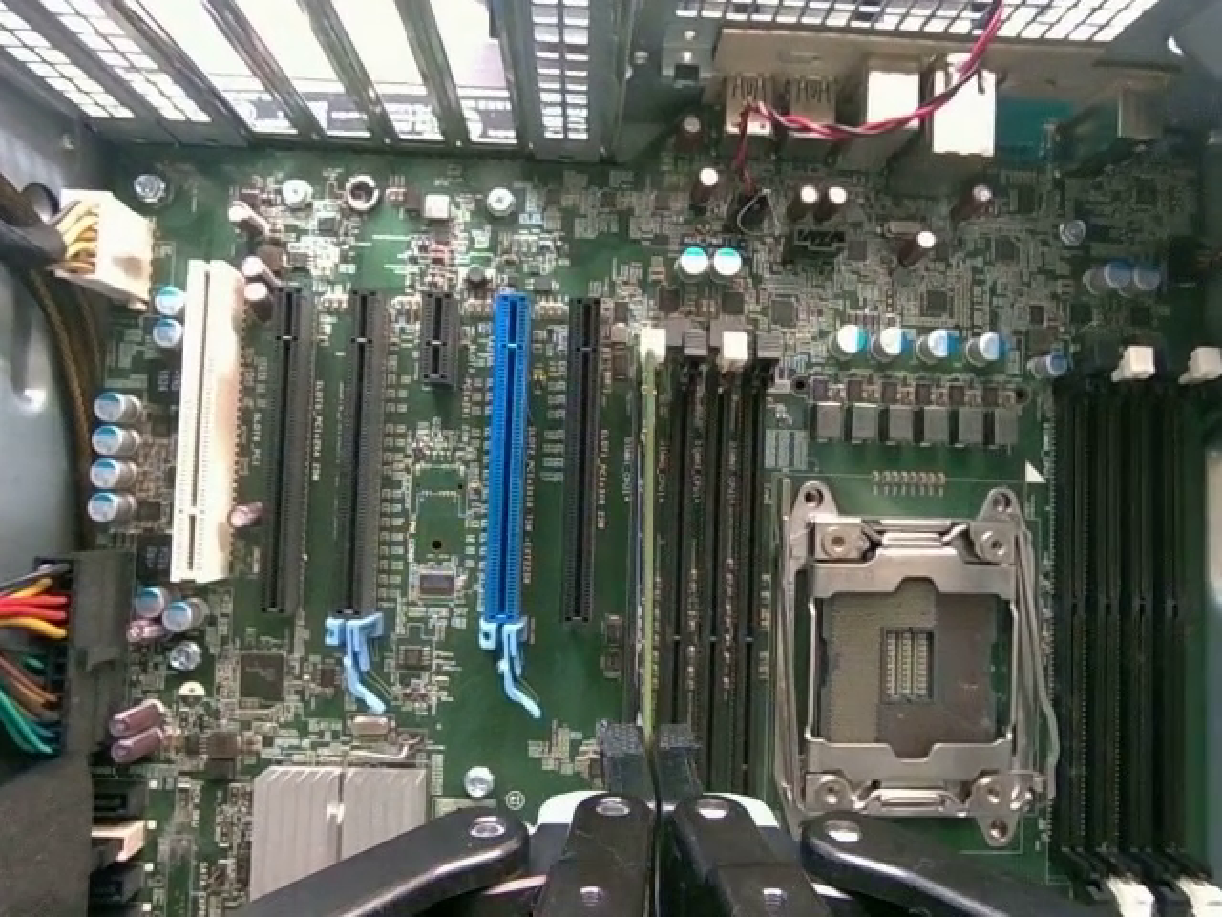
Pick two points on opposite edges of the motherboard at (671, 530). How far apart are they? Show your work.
True size ≈ 31.8 cm
Endpoints: (100, 533), (1198, 529)
Size in the image = √((1198 − 100)² + (533 − 529)²) = 1098 px
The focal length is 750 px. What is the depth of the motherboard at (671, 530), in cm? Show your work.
Distance = focal length × true size / size in the image = 750 × 31.8 / 1098 = 21.7 cm
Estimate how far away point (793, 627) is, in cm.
21.3
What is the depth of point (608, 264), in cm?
21.8
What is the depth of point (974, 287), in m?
0.222
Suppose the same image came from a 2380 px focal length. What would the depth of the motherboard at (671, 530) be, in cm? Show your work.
Distance = focal length × true size / size in the image = 2380 × 31.8 / 1098 = 68.9 cm
